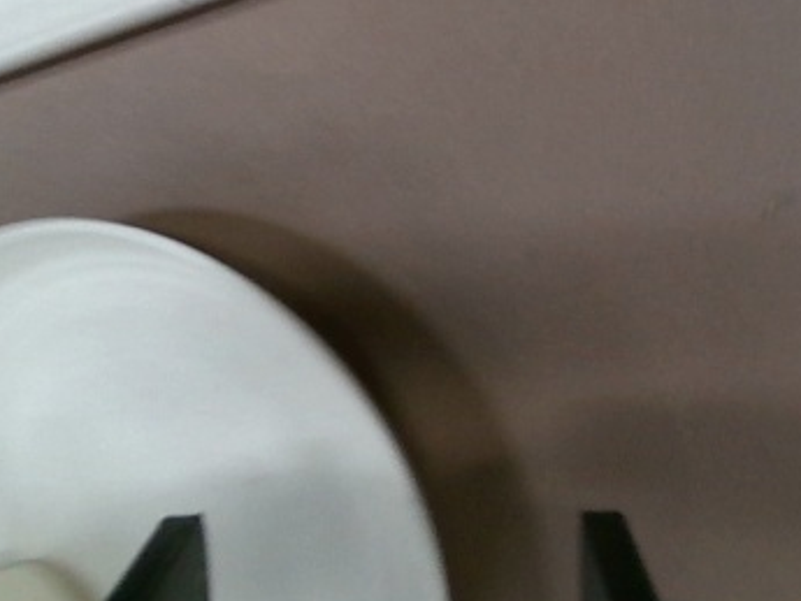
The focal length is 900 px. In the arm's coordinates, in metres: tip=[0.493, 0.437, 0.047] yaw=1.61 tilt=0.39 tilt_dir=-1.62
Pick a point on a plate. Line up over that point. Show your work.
Plate: pixel (77, 381)
Going straight down, the gripper lands at: (493, 450)
Gap right in the picture ~ -0.116 m
Gap up in the picture ~ 0.010 m
Picture right, in the arm's axes = (cos(yaw), sin(yaw)) = (cos(1.61), sin(1.61)) = (-0.039, 0.999)
Picture up, in the arm's axes = (-sin(yaw), cos(yaw)) = (-0.999, -0.039)
Move = gap right * picture right + gap up * picture up = -0.116 * (-0.039, 0.999) + 0.010 * (-0.999, -0.039) = (-0.005, -0.116) m
Goal = tip + move = (0.493, 0.437) + (-0.005, -0.116) = (0.488, 0.321) m
Length of the move = sqrt((-0.005)**2 + (-0.116)**2) = 0.116 m
Lined up already (within 0.02 m)? 0.116 >= 0.02, so no
